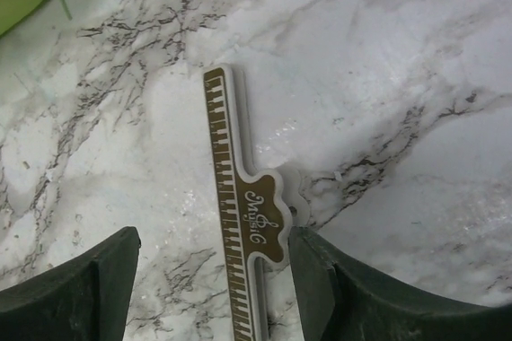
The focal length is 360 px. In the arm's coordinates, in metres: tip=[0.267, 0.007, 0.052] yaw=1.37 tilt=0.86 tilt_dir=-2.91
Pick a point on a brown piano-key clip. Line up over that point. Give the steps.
Brown piano-key clip: at (242, 224)
Spot straight below the gripper: (239, 220)
Error right in the picture ≈ 0.001 m
Error up in the picture ≈ -0.002 m
Picture right, in the arm's axes = (cos(yaw), sin(yaw)) = (cos(1.37), sin(1.37)) = (0.199, 0.980)
Picture up, in the arm's axes = (-sin(yaw), cos(yaw)) = (-0.980, 0.199)
Move = error right × picture right + error up × picture up = 0.001 × (0.199, 0.980) + (-0.002) × (-0.980, 0.199) = (0.002, 0.001) m
New position = tip + move = (0.267, 0.007) + (0.002, 0.001) = (0.269, 0.008) m
Length of the move = √(0.002² + 0.001²) = 0.002 m
Lined up before the move (within 0.02 m)? 0.002 < 0.02, so yes
